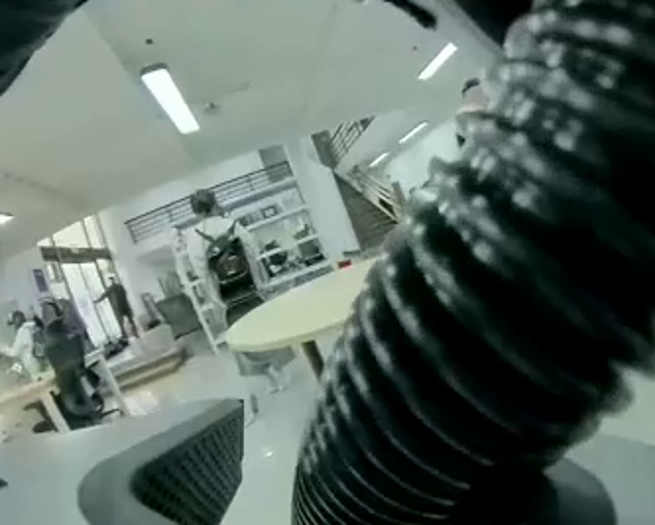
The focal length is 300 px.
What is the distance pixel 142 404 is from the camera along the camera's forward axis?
291.0cm

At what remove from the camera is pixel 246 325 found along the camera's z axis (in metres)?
1.178

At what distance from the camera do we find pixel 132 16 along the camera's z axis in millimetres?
1540

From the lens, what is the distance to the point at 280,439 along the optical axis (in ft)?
5.225

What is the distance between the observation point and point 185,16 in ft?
5.832

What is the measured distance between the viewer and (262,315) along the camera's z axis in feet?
4.078

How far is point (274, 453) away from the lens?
58.21 inches

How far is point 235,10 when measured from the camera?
192.4 cm
